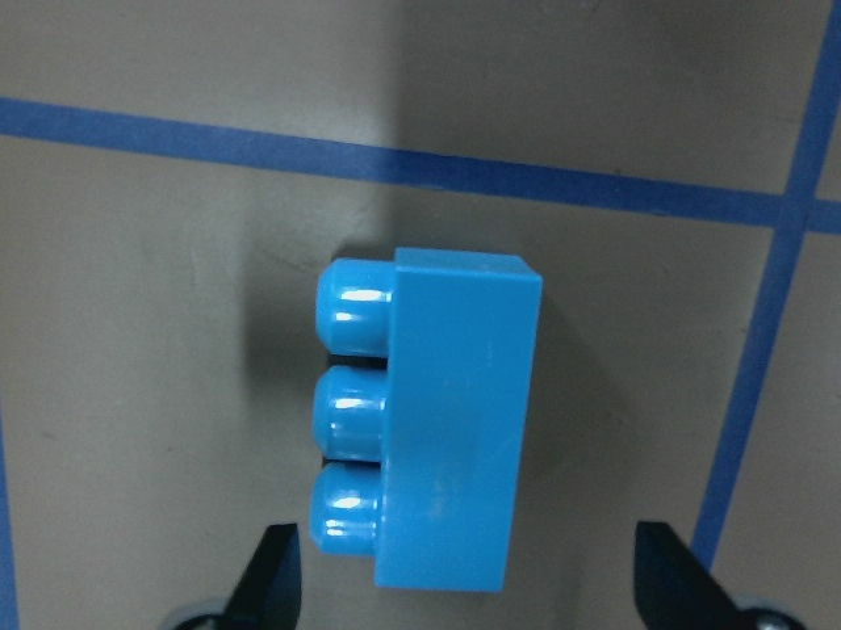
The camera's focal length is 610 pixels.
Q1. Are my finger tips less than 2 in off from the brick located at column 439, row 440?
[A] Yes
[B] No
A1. [A]

